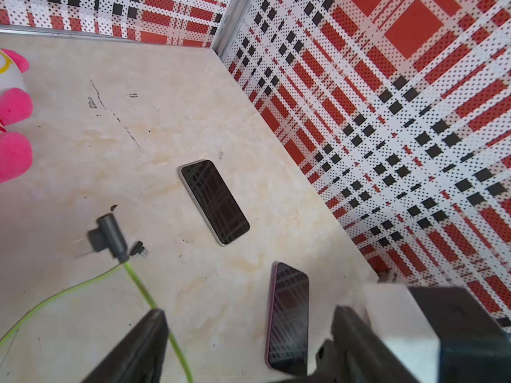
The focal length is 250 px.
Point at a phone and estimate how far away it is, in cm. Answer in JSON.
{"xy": [226, 220], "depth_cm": 43.2}
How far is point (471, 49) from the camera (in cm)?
43.0
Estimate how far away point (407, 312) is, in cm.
10.1
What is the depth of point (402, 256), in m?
0.595
